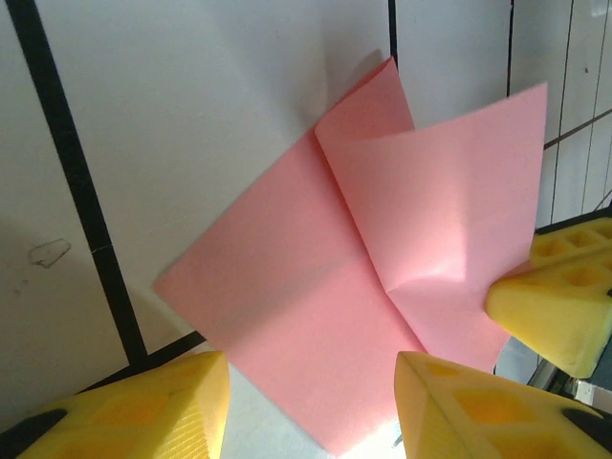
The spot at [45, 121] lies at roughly 6.2 cm from the camera.
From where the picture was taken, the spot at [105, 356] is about 7.5 cm away.
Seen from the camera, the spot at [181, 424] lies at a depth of 6.2 cm.
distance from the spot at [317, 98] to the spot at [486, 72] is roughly 11.0 cm
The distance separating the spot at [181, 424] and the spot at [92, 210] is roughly 4.1 cm.
